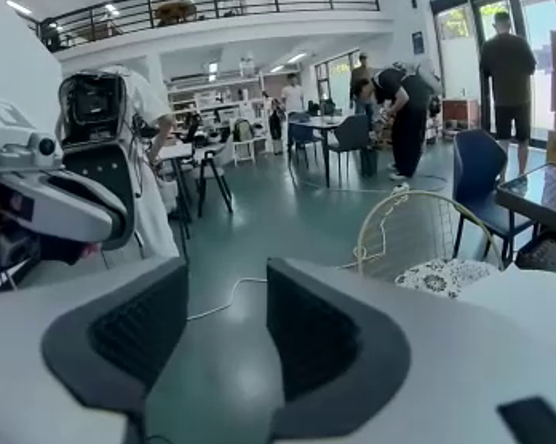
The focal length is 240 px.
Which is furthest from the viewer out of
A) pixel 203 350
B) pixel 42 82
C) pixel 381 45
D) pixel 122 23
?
pixel 381 45

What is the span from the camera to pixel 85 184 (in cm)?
17.9

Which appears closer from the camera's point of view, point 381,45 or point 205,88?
point 205,88

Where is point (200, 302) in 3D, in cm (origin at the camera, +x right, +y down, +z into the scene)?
(-46.3, 52.2, 150.3)

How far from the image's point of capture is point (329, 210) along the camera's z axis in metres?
2.44

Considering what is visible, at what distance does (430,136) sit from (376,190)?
2.39m

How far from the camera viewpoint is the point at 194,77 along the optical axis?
5.67 metres

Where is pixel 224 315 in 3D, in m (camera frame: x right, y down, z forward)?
(-0.293, 0.556, 1.425)

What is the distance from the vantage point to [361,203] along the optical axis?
2464 millimetres

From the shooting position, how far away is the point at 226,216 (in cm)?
252.7

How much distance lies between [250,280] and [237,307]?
240 millimetres

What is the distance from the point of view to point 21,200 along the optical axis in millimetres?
127

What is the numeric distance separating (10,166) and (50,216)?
0.06 m

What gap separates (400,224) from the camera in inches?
80.24

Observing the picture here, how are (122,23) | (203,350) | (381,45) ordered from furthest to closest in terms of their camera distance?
1. (381,45)
2. (122,23)
3. (203,350)

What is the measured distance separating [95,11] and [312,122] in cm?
508.8

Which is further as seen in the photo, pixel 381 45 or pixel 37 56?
pixel 381 45

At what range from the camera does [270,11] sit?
3600 millimetres

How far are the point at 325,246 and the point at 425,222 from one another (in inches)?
34.75

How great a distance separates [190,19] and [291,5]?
216.9cm

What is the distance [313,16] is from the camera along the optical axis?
3.72 metres

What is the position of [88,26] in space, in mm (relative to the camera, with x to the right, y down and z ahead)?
(-3734, -3747, 2798)

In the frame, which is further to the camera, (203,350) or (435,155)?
(435,155)
